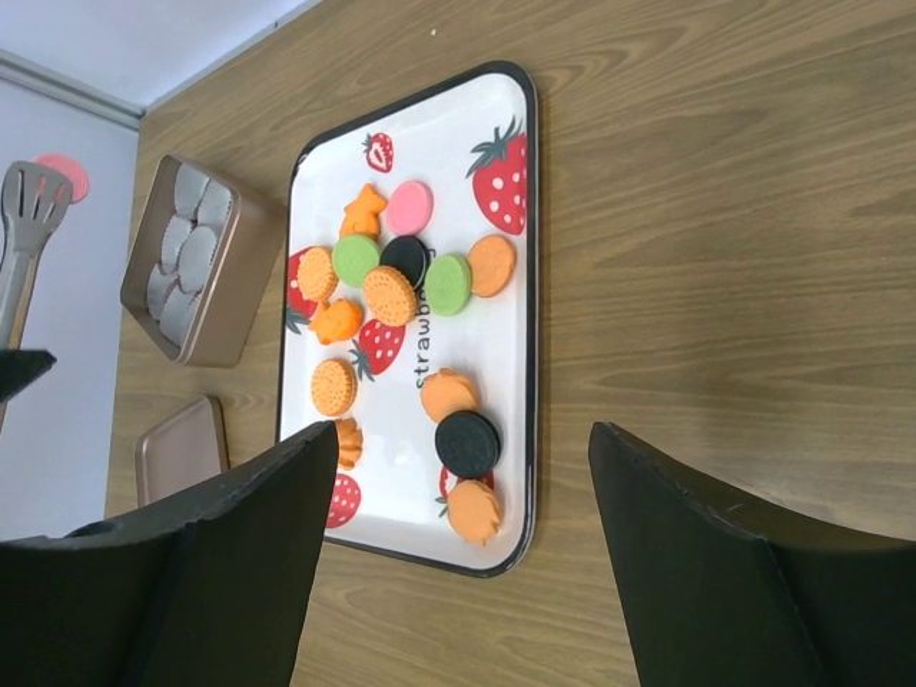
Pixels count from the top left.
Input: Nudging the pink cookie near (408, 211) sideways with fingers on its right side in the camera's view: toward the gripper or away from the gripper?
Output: Away from the gripper.
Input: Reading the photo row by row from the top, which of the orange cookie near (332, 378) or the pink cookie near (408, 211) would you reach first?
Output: The pink cookie.
